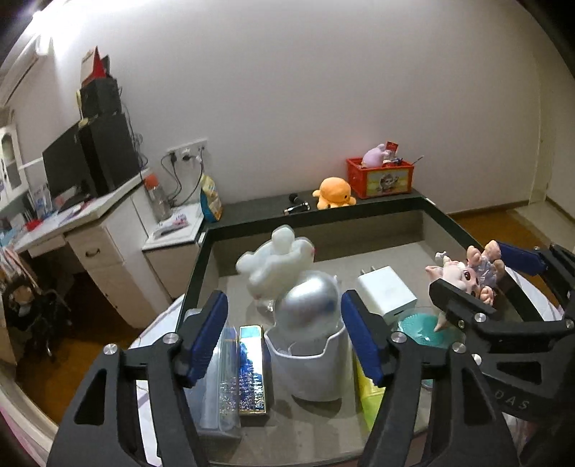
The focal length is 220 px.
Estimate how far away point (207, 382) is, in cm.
10.0
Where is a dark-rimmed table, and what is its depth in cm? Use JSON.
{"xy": [201, 258], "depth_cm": 21.0}
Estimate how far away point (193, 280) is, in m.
0.18
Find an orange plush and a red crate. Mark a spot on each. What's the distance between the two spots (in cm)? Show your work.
Orange plush: pixel (334, 193), depth ≈ 94.6 cm
Red crate: pixel (381, 175), depth ≈ 99.6 cm
Gap across the image ≈ 28.5 cm
Depth gap = 99.6 - 94.6 = 5.0 cm
Total distance = sqrt(gap across the image^2 + depth gap^2) = sqrt(28.5^2 + 5.0^2) = 28.9 cm
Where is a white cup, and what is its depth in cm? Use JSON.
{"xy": [309, 370], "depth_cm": 10.7}
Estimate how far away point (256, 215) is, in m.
1.06
